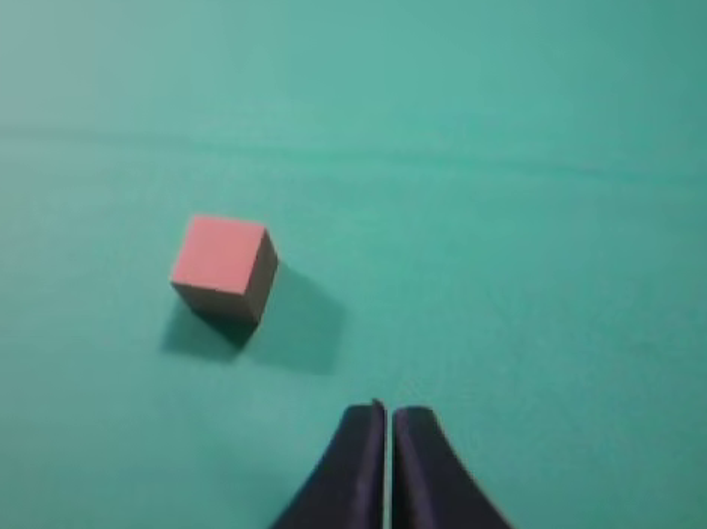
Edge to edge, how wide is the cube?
3.8 centimeters
